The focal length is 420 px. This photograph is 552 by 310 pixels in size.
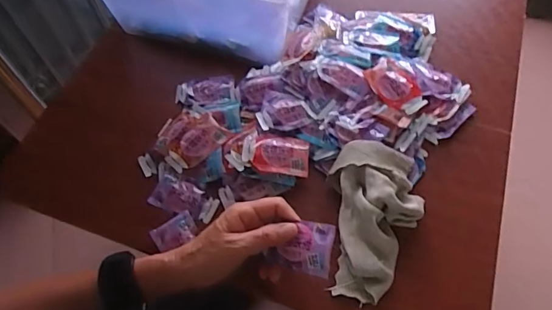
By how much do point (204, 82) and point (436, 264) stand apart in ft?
1.199

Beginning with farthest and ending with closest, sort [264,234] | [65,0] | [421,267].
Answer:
[65,0] > [421,267] > [264,234]

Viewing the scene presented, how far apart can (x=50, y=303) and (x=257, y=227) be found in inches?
8.61

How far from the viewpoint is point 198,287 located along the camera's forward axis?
17.13 inches

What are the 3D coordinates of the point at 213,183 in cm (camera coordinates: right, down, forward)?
(-7.4, 3.4, 49.7)

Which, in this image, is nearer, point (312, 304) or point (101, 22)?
point (312, 304)

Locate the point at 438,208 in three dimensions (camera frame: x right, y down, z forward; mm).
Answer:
(184, 60, 478)

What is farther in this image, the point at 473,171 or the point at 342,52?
the point at 342,52

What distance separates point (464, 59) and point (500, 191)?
0.687ft

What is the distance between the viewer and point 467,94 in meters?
0.544

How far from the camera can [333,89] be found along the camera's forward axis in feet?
1.734

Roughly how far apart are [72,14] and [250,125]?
59.9 centimetres

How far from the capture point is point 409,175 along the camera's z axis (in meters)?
0.482

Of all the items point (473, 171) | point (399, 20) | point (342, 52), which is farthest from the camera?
point (399, 20)

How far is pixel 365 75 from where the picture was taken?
534 millimetres

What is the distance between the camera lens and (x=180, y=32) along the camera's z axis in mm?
583

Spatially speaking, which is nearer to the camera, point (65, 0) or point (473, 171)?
point (473, 171)

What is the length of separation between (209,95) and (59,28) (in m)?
0.530

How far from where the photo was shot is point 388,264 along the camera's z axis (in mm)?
443

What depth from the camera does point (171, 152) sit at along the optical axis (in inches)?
19.95

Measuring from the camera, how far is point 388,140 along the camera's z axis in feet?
1.632

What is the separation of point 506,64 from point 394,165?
258mm

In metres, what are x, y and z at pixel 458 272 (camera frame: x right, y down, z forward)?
(0.191, 0.123, 0.442)
